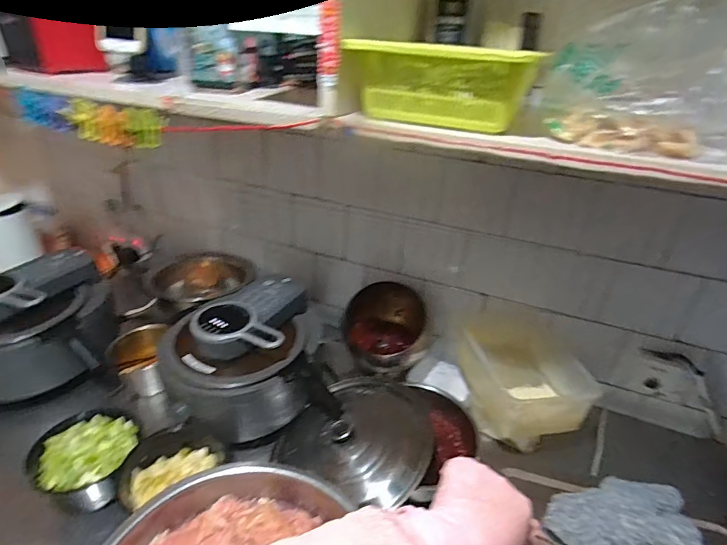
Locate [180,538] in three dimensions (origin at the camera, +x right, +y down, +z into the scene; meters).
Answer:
(-0.256, 0.372, 0.596)

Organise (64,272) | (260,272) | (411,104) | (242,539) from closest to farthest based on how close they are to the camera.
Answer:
(411,104) < (242,539) < (64,272) < (260,272)

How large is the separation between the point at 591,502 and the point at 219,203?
1.12 m

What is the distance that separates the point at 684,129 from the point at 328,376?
844 mm

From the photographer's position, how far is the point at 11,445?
933 millimetres

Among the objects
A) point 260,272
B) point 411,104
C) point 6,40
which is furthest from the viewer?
point 260,272

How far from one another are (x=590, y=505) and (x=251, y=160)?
3.368ft

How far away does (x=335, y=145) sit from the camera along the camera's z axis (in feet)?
3.38

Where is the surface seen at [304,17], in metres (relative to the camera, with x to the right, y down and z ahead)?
(-0.070, -0.303, 0.507)

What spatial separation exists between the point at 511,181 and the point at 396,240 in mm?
300

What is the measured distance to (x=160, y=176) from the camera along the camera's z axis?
127.1cm

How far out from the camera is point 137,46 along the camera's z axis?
0.72m

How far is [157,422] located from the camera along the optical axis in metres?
0.99

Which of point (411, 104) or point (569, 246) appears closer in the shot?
point (411, 104)

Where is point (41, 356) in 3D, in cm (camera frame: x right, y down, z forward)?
(-68.5, 17.9, 91.0)

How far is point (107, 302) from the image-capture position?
101.4 centimetres

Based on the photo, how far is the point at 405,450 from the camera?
75.5 centimetres

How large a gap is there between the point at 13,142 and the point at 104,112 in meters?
1.24

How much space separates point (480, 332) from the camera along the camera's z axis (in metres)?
1.08

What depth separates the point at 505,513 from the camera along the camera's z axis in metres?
0.36

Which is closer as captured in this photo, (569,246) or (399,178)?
(569,246)

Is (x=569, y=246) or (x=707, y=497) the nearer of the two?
(x=569, y=246)

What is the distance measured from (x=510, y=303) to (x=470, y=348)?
188 millimetres
